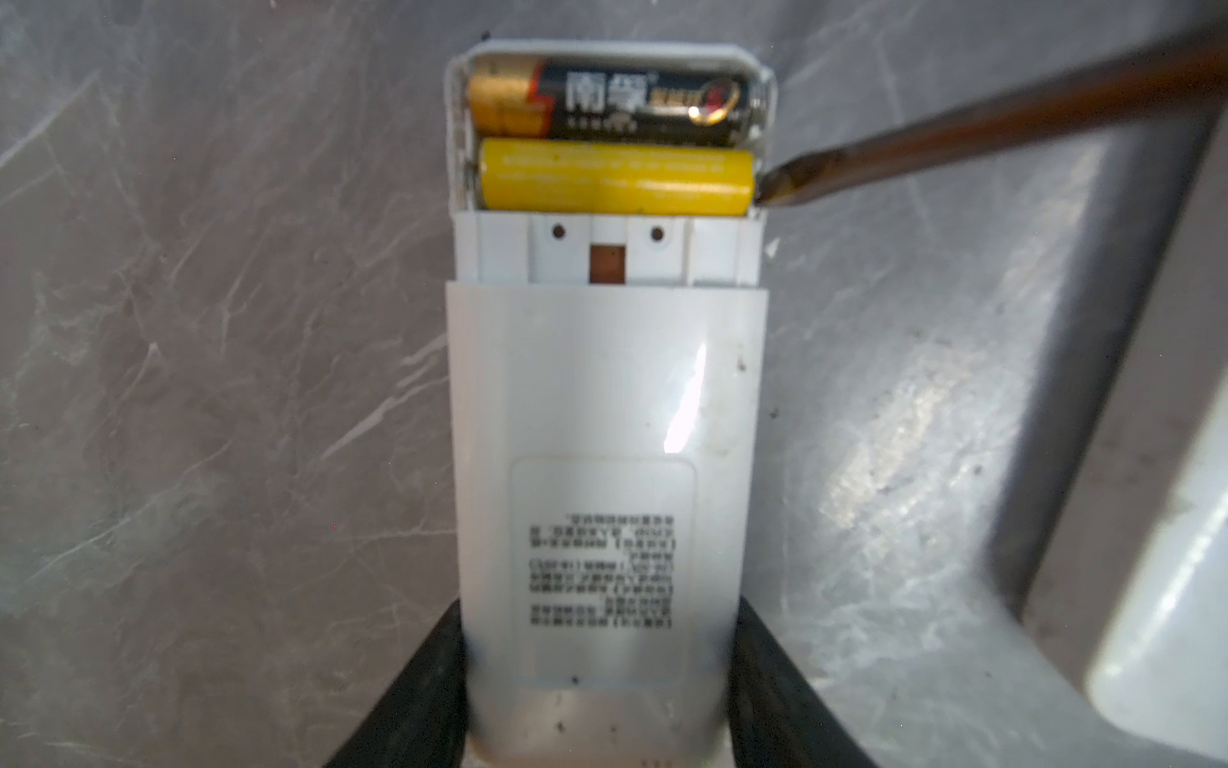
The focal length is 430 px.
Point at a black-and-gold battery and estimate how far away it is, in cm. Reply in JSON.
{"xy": [535, 97], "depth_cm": 6.6}
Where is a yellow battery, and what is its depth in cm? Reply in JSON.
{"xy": [539, 174], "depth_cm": 6.8}
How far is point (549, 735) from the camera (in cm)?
8.0
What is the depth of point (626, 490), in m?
0.072
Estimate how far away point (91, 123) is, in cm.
12.1
